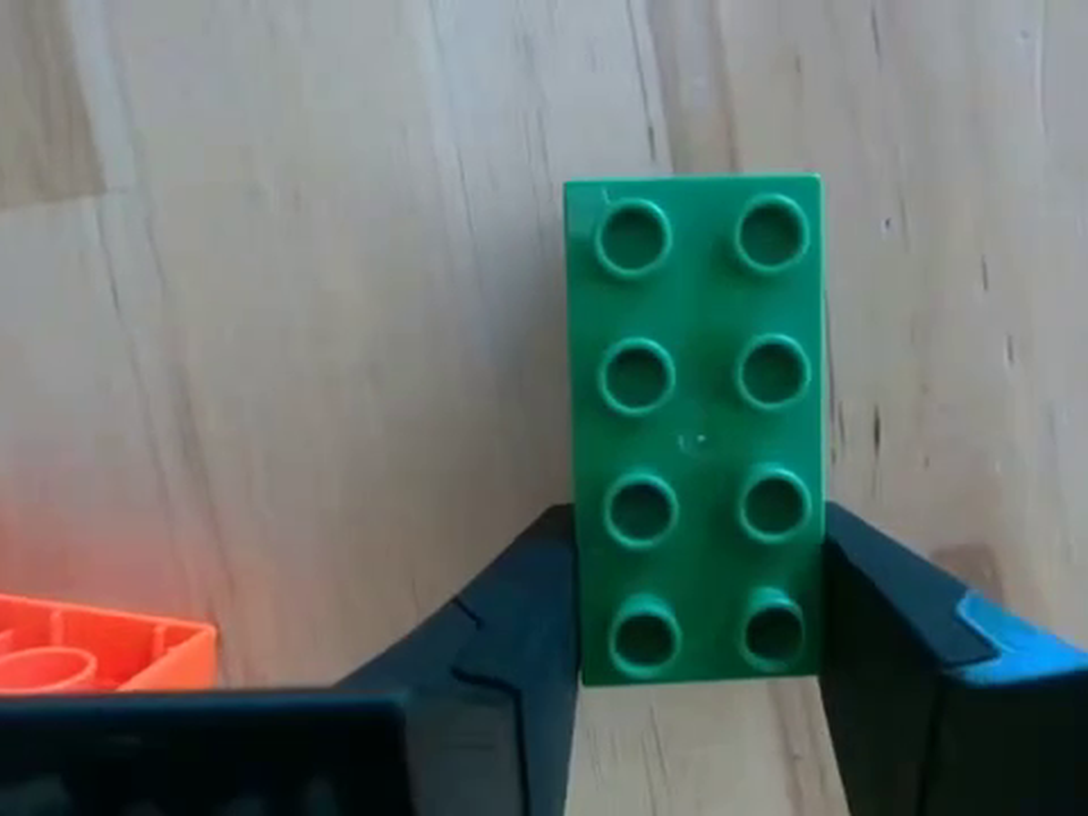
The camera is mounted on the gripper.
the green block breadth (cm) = 3
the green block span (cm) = 6
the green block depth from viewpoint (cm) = 9
